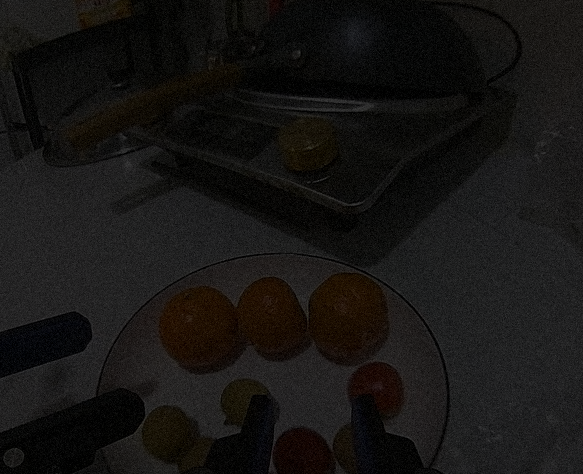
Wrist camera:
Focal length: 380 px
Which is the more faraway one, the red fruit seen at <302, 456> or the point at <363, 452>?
the red fruit seen at <302, 456>
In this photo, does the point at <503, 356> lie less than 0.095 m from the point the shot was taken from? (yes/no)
no
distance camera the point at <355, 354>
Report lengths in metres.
0.205 m
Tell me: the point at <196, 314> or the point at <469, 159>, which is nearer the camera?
the point at <196, 314>
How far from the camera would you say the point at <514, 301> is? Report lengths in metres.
0.244 m
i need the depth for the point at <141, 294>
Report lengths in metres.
0.267 m
